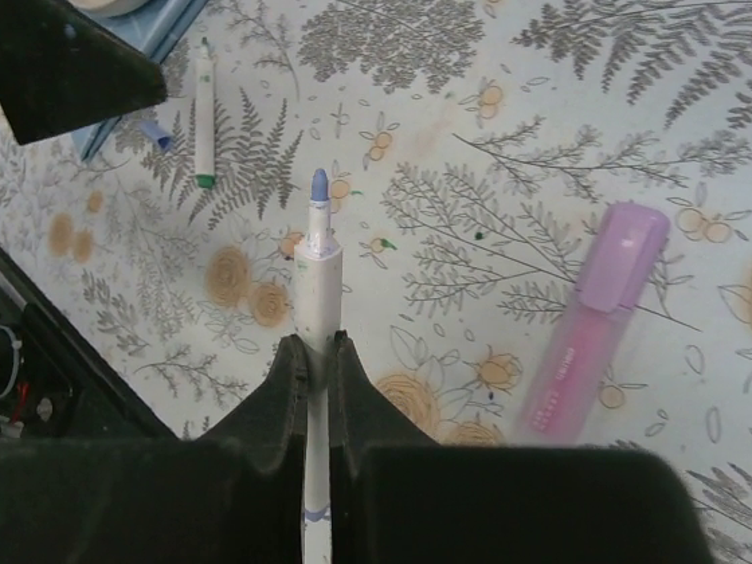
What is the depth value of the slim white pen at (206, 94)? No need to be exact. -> 37 cm.
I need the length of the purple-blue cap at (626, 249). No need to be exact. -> 4 cm.
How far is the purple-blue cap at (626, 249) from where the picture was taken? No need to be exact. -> 20 cm.
